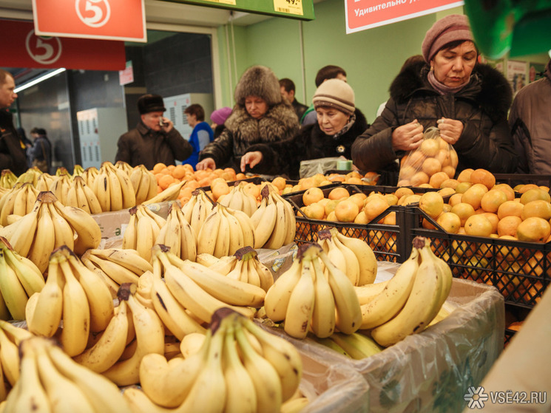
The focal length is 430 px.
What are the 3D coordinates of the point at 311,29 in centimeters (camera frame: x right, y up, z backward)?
(56, 283, -684)

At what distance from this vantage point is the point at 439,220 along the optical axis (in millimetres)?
1607

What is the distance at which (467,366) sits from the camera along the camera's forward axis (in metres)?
1.12

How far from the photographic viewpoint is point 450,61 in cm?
244

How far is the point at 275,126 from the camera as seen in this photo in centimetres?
408

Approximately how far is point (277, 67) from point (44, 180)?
5642 millimetres

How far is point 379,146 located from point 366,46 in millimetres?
4328

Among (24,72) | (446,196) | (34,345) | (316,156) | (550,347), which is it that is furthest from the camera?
(24,72)

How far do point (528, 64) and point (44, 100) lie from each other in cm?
1149

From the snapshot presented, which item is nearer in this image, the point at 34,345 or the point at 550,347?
the point at 550,347

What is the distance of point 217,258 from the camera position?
1522 mm

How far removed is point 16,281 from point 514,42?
4.14 feet

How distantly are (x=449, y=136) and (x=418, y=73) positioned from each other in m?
0.55

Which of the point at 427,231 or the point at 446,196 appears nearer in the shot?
the point at 427,231

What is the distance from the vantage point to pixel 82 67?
16.5ft

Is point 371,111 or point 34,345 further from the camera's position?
point 371,111

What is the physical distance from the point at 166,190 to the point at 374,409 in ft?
6.35

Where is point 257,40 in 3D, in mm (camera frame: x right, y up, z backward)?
(-318, 2979, -7692)

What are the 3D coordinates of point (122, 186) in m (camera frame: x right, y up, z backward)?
(-0.84, 0.11, -2.35)

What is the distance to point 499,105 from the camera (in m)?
2.50

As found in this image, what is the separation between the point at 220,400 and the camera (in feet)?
2.17

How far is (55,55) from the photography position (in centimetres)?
494

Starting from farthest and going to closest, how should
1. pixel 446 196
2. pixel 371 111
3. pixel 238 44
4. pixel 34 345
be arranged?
1. pixel 238 44
2. pixel 371 111
3. pixel 446 196
4. pixel 34 345
